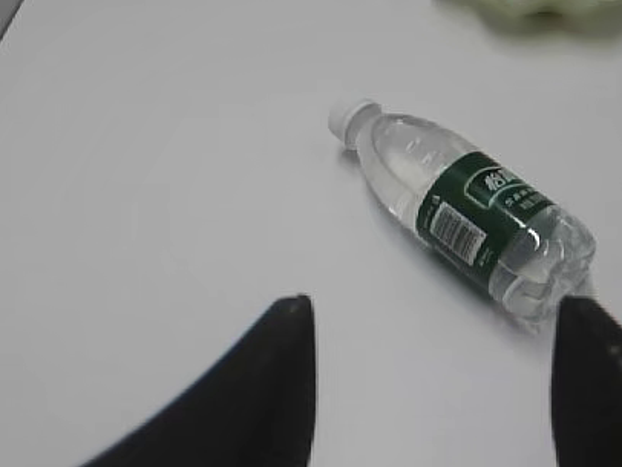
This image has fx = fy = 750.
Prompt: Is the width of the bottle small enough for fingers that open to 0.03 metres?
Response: No

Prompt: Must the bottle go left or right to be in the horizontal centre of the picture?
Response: left

